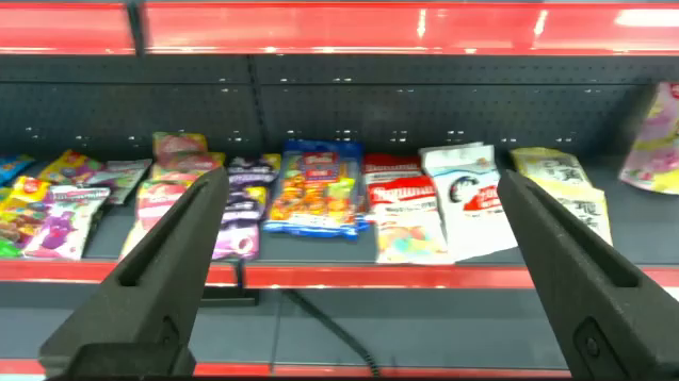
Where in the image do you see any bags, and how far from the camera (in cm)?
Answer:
(318, 196), 65.0 centimeters
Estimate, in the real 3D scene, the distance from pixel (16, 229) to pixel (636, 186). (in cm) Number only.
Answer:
120.4
